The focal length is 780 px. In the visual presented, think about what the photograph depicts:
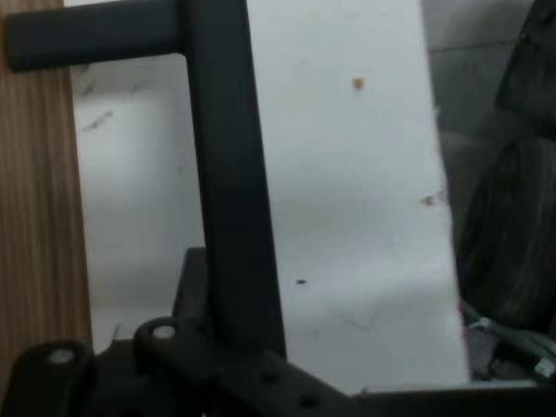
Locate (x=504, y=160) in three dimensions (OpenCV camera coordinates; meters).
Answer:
(0.190, -0.041, 0.666)

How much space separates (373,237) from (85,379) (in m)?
0.127

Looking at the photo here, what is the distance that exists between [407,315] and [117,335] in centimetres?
8.6

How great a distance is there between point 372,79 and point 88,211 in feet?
0.314

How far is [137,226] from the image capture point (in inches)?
9.40

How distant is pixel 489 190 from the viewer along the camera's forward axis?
671mm

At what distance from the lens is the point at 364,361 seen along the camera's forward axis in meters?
0.233

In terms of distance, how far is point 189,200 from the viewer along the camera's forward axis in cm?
23.9

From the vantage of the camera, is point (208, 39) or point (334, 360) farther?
point (334, 360)

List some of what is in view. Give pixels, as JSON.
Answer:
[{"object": "black drawer handle", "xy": [221, 107]}]

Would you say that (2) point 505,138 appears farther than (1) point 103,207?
Yes

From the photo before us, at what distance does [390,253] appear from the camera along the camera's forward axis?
236 millimetres

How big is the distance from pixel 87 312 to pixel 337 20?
117 millimetres

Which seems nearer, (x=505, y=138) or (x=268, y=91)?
(x=268, y=91)

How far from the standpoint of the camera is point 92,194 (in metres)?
0.240

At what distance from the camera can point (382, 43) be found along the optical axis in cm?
24.1

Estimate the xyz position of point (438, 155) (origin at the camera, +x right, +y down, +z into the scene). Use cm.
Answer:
(4.8, -1.6, 23.8)

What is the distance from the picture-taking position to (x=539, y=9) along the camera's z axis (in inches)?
25.36
